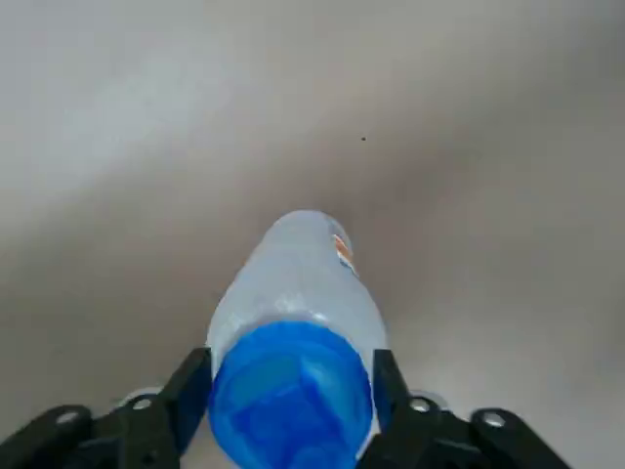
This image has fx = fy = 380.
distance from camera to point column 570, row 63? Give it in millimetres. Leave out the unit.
344
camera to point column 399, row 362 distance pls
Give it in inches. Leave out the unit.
16.3
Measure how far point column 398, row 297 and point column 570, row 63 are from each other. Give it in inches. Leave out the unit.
10.7
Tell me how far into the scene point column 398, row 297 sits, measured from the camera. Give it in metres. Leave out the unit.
0.397
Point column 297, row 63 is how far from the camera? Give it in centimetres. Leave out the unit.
34.9
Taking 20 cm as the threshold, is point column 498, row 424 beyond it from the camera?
No
